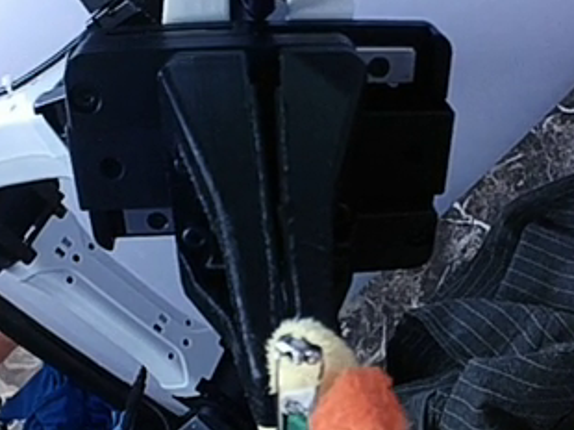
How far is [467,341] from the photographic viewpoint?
1.354 ft

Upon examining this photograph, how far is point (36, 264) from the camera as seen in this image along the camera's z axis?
47.4 cm

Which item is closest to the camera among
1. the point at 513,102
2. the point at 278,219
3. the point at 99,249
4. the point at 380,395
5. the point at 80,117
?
the point at 380,395

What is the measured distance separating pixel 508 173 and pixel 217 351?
35.6cm

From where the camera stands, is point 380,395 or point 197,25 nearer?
point 380,395

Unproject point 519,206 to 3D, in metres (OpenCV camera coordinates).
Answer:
(0.188, -0.006, 0.490)

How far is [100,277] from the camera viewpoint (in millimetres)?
510

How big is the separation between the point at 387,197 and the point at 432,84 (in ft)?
0.107

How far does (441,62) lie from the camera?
6.26 inches

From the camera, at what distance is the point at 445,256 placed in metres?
0.650

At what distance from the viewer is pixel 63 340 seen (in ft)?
2.697

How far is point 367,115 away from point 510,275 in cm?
35.5

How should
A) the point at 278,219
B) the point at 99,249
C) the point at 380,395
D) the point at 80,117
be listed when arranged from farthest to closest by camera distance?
the point at 99,249, the point at 80,117, the point at 278,219, the point at 380,395

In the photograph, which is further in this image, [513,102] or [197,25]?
[513,102]

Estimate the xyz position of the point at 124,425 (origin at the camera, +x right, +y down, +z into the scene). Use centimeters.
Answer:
(-23.8, 30.4, 87.1)

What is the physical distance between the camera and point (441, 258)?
65.1 centimetres

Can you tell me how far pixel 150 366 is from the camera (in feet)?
1.811

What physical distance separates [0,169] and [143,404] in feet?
1.845

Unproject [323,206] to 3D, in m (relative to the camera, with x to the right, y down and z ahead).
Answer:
(0.007, -0.002, 0.118)

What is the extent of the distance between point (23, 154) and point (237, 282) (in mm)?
311

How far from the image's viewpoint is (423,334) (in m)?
0.449

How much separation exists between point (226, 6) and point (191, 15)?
0.010 meters

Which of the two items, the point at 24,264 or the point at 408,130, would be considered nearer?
the point at 408,130
